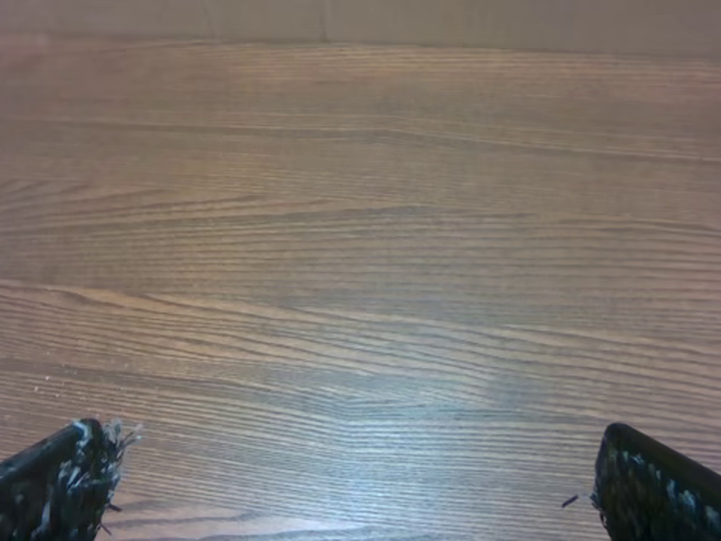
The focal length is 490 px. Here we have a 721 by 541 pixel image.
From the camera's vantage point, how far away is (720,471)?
1.141 ft

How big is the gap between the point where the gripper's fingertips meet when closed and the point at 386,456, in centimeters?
28.7

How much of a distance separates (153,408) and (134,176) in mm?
255

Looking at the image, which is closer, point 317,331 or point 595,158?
point 317,331

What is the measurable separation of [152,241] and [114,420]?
170 millimetres

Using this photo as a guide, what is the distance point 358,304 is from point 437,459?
142 millimetres

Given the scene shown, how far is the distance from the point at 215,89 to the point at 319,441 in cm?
42.9

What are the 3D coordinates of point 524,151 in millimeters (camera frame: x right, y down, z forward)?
(174, -126, 513)

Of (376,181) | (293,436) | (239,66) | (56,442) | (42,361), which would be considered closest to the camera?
(56,442)

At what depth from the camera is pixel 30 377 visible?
0.40 meters

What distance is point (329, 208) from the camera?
0.48 m

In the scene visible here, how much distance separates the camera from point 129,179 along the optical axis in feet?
1.67

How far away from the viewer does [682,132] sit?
519 mm

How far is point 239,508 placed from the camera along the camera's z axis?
0.35 metres

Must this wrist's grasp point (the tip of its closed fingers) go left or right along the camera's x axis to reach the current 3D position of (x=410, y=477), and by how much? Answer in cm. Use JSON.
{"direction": "right", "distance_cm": 3.7}

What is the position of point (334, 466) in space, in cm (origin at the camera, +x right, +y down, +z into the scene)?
(-1.9, 14.4, 35.9)

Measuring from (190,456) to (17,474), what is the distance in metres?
0.33

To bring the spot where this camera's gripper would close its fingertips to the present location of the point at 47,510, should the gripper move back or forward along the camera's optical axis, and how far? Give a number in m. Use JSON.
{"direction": "back", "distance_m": 0.022}

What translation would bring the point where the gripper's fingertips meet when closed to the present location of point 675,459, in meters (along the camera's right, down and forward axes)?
(0.049, -0.005, -0.019)

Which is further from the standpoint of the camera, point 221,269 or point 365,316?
point 221,269

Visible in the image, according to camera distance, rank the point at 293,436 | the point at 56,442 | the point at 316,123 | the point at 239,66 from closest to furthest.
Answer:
1. the point at 56,442
2. the point at 293,436
3. the point at 316,123
4. the point at 239,66

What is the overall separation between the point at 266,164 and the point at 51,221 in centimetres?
22.1

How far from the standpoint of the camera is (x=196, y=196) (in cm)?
49.6

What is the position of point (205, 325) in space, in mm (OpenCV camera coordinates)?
(-134, 47, 422)

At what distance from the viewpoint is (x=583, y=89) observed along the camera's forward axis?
559 millimetres

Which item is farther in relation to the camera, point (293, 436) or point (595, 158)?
point (595, 158)

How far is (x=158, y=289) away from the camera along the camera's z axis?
0.44 m
